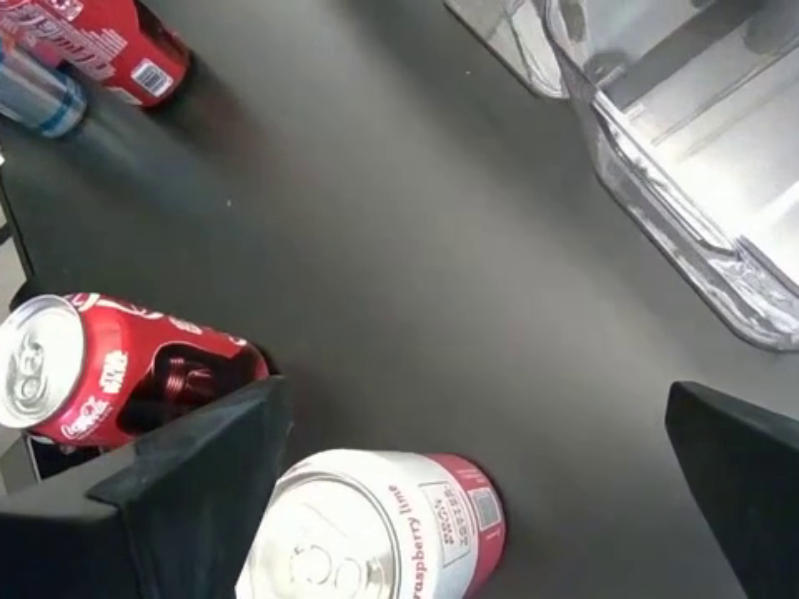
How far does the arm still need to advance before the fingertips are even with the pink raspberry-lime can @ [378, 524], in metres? roughly 0.029 m
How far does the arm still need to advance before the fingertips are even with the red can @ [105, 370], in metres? roughly 0.098 m
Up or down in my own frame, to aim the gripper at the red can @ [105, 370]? down
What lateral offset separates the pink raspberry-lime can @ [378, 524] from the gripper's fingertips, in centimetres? left by 2.5 cm
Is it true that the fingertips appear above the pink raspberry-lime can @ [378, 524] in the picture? yes
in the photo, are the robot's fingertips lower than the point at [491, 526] no
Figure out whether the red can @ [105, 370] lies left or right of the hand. left
